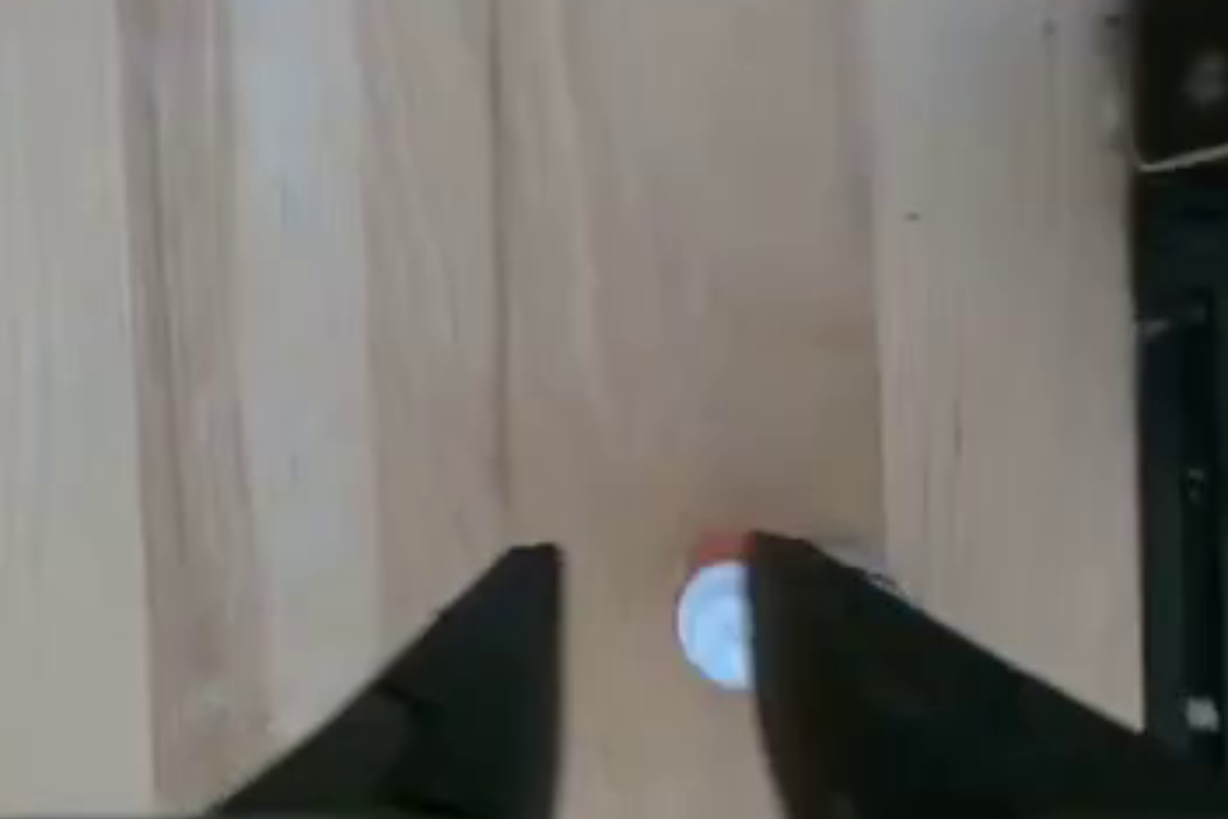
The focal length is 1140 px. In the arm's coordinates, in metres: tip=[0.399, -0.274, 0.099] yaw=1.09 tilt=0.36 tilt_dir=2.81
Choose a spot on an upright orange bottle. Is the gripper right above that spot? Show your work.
Upright orange bottle: at (715, 624)
Spot straight below the gripper: (627, 478)
Gap right in the picture: about 0.012 m
Gap up in the picture: about -0.019 m
Picture right, in the arm's axes = (cos(yaw), sin(yaw)) = (cos(1.09), sin(1.09)) = (0.462, 0.887)
Picture up, in the arm's axes = (-sin(yaw), cos(yaw)) = (-0.887, 0.462)
Move = gap right * picture right + gap up * picture up = 0.012 * (0.462, 0.887) + (-0.019) * (-0.887, 0.462) = (0.022, 0.002) m
New position = tip + move = (0.399, -0.274) + (0.022, 0.002) = (0.421, -0.272) m
Length of the move = sqrt(0.022^2 + 0.002^2) = 0.022 m
Lined up (within 0.02 m)? 0.022 >= 0.02, so no
